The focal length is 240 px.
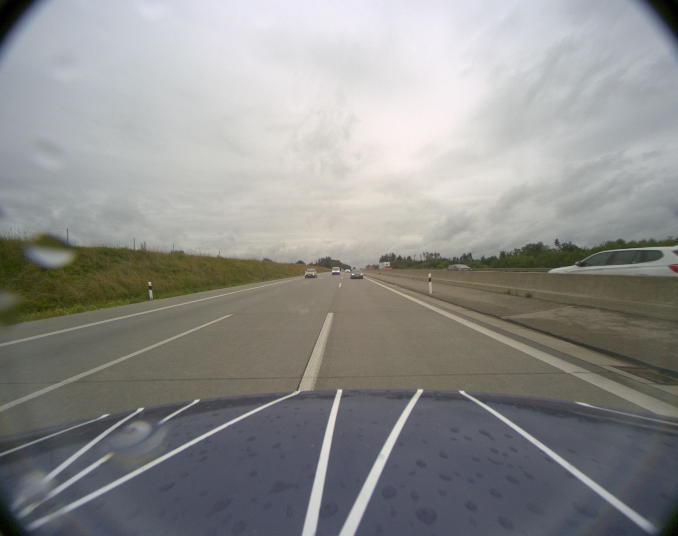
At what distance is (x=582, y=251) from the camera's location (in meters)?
47.9

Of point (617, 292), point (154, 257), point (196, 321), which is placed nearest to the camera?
point (617, 292)

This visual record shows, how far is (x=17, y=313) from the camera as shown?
1057 centimetres

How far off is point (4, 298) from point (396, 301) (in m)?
17.7

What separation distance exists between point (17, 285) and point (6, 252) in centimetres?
296

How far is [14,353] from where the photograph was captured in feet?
17.6

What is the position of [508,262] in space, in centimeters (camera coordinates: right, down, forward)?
(4733, -221, 6685)

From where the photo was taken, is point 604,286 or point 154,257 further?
point 154,257

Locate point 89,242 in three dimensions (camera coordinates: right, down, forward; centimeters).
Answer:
(-1886, -210, 1790)

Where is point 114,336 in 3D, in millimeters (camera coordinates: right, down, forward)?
(-6206, 1794, 6533)

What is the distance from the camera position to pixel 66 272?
1438 cm

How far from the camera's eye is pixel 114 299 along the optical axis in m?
14.7

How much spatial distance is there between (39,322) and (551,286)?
17.9m

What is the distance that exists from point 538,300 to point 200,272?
28694 millimetres

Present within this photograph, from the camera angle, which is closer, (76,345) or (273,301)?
(76,345)

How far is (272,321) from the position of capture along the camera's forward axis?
25.8ft

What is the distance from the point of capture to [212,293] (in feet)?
56.9

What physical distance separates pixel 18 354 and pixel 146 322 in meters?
3.01

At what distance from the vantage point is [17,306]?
1067cm

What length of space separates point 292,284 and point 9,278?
688 inches

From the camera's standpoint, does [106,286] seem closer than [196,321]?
No

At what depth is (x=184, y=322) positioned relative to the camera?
8080mm

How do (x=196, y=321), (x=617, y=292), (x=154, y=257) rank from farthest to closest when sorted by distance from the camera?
(x=154, y=257)
(x=196, y=321)
(x=617, y=292)
